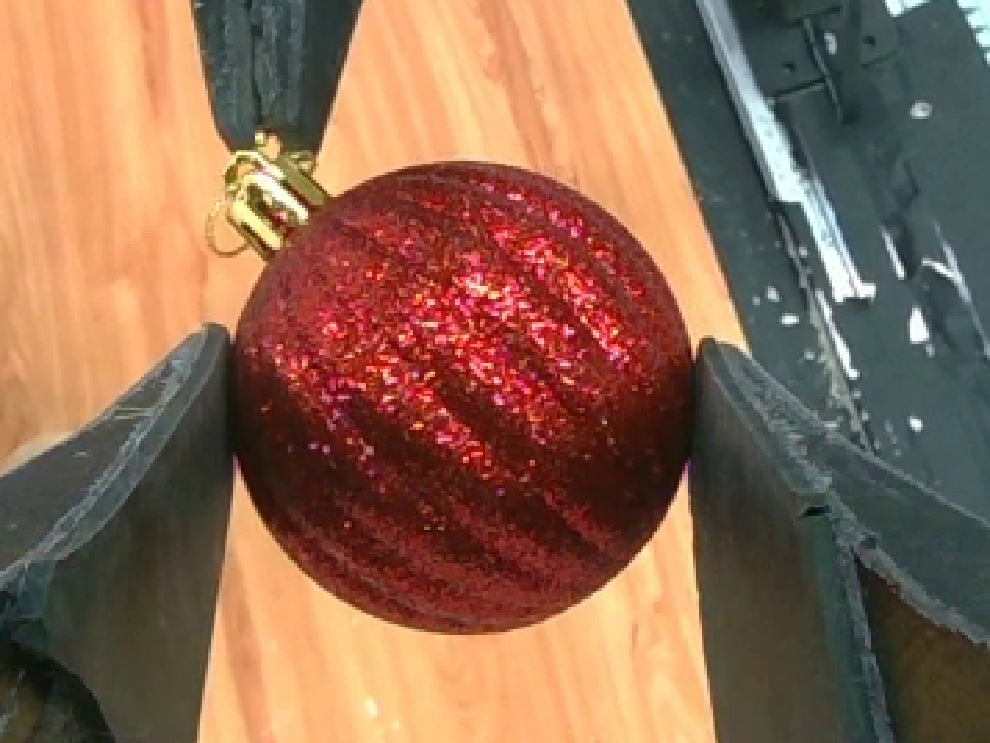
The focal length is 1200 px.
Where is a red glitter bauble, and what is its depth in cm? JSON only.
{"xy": [458, 339], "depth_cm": 12.8}
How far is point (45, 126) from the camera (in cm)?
66.7
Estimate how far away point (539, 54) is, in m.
0.62
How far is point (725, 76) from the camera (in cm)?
61.0
